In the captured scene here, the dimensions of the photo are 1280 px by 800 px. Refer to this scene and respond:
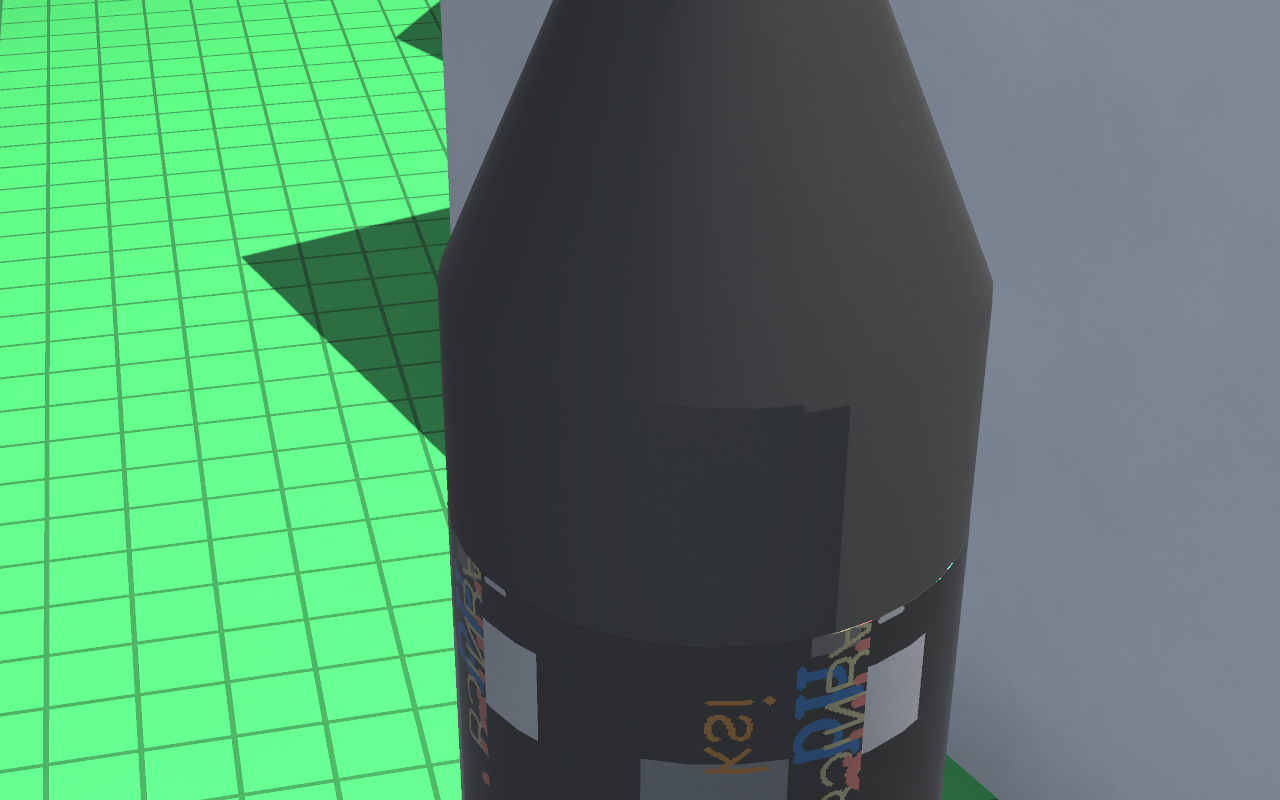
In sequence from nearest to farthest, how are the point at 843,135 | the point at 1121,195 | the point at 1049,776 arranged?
the point at 843,135 → the point at 1121,195 → the point at 1049,776

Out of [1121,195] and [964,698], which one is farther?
[964,698]

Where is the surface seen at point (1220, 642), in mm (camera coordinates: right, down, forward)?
(111, 46, 383)

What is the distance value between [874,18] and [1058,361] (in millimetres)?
169

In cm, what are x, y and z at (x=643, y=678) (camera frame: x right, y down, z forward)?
(0.0, 3.7, 26.4)

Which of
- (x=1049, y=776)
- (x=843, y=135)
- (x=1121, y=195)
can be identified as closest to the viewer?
(x=843, y=135)

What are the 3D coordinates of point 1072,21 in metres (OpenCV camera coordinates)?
(0.081, -0.071, 0.374)

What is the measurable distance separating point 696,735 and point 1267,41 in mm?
158

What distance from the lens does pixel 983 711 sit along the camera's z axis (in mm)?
457

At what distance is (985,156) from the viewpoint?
0.41 m

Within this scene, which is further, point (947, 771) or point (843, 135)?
point (947, 771)

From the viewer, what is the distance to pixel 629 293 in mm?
243

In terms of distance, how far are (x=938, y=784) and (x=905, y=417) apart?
0.249 ft

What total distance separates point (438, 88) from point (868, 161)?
2.056 ft

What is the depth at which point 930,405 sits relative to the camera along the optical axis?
0.838 ft

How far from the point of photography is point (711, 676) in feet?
0.86

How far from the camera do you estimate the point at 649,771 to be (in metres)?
0.27

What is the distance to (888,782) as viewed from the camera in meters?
0.28

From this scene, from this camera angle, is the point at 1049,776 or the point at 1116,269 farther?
the point at 1049,776

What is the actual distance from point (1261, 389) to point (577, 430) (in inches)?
6.28

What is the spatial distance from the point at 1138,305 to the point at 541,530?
0.533 ft

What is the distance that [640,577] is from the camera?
10.10 inches

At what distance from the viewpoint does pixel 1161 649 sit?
398 millimetres
